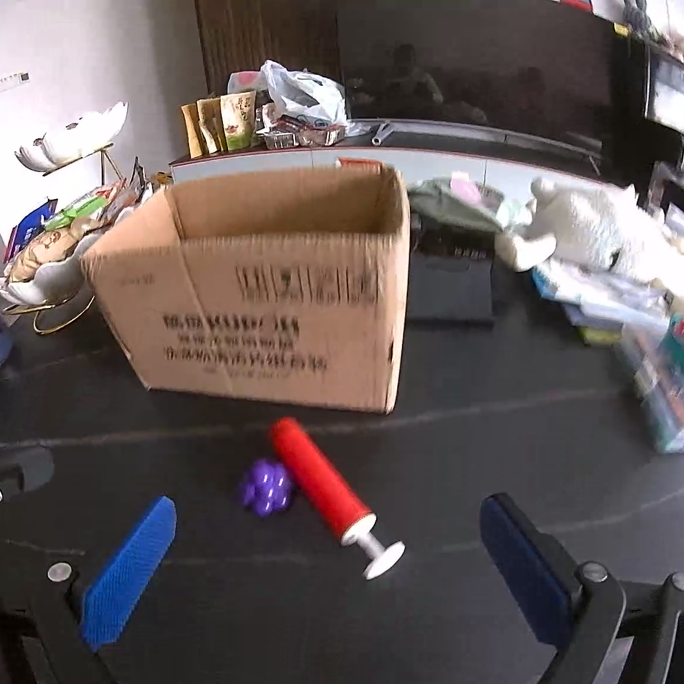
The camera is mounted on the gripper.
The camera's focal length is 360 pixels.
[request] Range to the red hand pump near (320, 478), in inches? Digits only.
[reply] 9
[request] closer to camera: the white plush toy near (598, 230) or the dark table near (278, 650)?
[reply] dark table
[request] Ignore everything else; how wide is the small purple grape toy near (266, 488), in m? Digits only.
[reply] 0.04
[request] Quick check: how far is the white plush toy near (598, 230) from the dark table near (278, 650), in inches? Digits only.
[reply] 20
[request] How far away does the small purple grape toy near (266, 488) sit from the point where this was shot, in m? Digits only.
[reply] 0.23
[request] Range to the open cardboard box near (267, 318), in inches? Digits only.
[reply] 9
